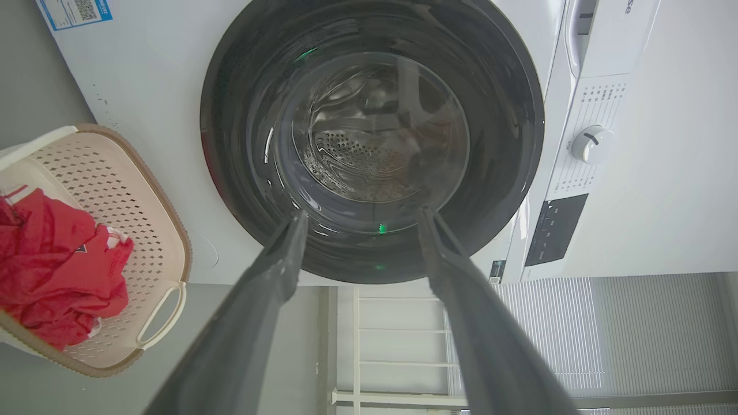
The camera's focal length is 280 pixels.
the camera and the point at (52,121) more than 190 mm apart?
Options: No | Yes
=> Yes
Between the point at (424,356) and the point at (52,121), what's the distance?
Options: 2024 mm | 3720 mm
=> 2024 mm
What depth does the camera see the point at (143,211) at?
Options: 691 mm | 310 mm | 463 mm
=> 463 mm
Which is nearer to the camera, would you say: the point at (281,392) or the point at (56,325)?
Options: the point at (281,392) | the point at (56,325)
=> the point at (56,325)
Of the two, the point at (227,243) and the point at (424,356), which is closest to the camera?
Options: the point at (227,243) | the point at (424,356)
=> the point at (227,243)
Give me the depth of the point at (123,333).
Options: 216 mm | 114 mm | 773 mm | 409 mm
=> 409 mm
